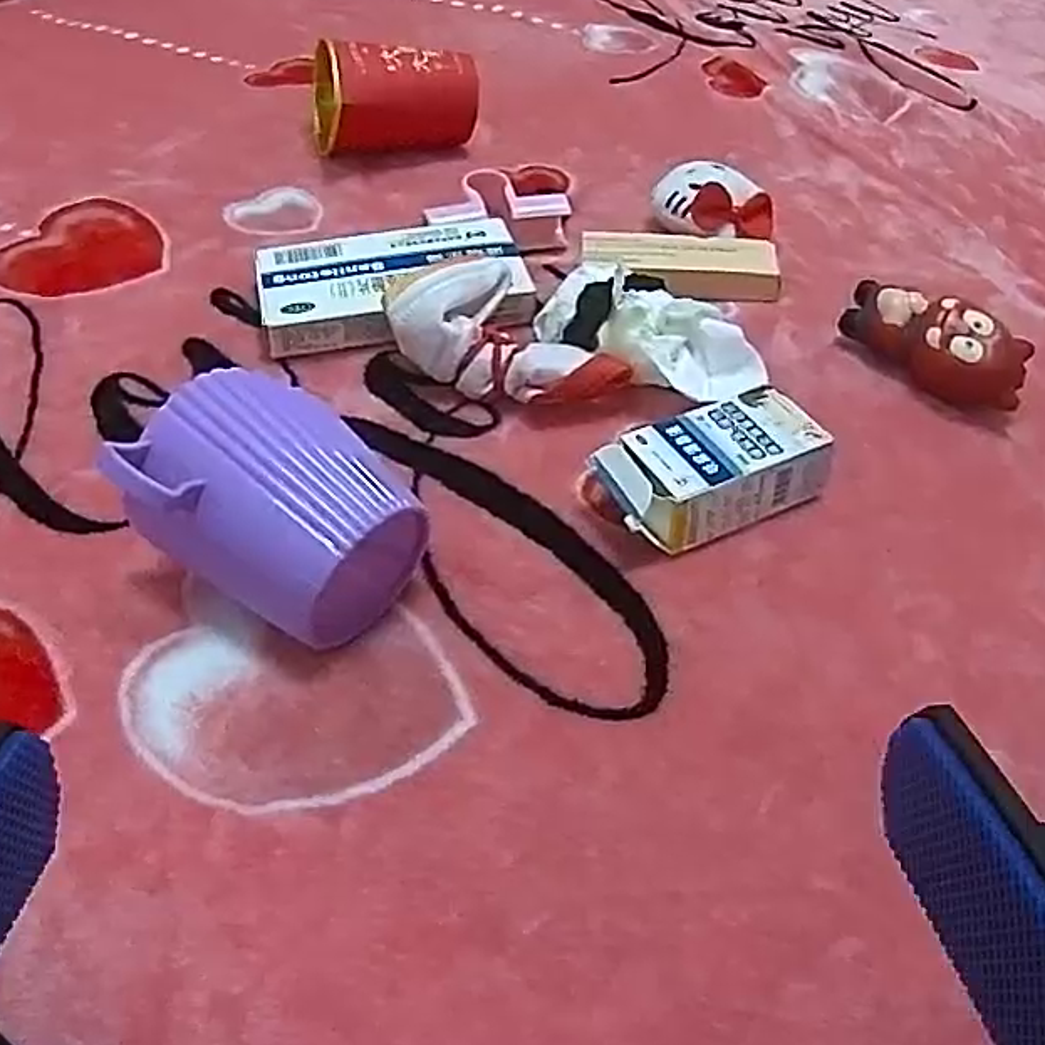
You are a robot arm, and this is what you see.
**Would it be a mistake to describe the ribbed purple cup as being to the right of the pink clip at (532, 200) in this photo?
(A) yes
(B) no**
A

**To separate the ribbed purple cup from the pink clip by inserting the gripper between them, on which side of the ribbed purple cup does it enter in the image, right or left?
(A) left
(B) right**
B

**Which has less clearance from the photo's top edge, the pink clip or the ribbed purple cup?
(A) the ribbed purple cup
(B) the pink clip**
B

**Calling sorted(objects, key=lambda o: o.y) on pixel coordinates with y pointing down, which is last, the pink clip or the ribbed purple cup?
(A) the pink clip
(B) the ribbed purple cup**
B

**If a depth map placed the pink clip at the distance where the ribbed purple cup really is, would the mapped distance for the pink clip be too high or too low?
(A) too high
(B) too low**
B

